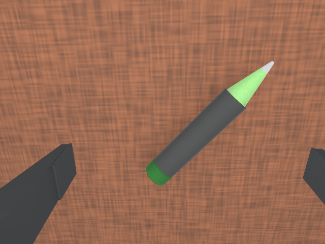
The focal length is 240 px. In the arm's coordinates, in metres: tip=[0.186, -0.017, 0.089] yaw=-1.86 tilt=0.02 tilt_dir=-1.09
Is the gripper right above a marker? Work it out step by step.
Marker: pixel (205, 127)
Going straight down, the gripper lands at: (186, 141)
Gap right in the picture ~ 0.009 m
Gap up in the picture ~ 0.009 m
Picture right, in the arm's axes = (cos(yaw), sin(yaw)) = (cos(-1.86), sin(-1.86)) = (-0.285, -0.958)
Picture up, in the arm's axes = (-sin(yaw), cos(yaw)) = (0.958, -0.285)
Move = gap right * picture right + gap up * picture up = 0.009 * (-0.285, -0.958) + 0.009 * (0.958, -0.285) = (0.006, -0.011) m
Target = tip + move = (0.186, -0.017) + (0.006, -0.011) = (0.192, -0.028) m
Distance to move = sqrt(0.006**2 + (-0.011)**2) = 0.013 m
Lined up (within 0.02 m)? 0.013 < 0.02, so yes
